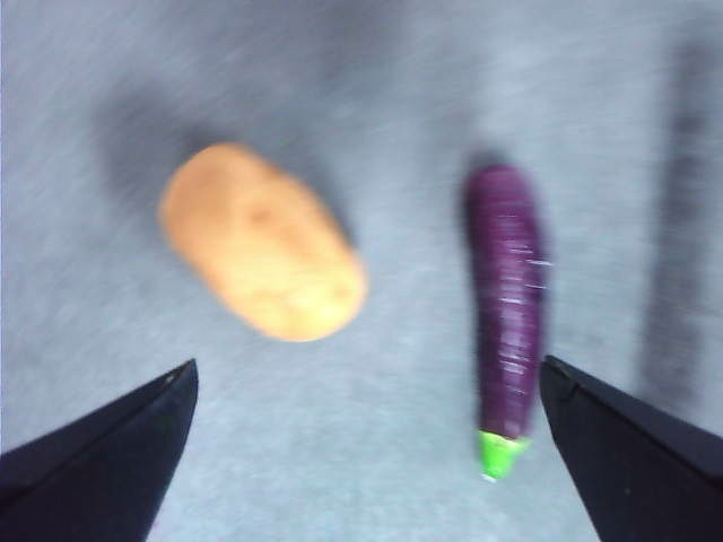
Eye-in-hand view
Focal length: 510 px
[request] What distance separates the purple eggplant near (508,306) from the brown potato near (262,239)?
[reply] 135 millimeters
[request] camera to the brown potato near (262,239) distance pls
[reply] 195 millimeters
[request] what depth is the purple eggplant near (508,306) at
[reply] 263 millimeters
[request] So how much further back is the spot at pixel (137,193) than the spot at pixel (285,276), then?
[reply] 30 millimeters
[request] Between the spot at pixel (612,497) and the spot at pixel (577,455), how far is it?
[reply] 10 millimeters
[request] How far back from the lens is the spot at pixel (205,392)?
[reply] 241 millimeters
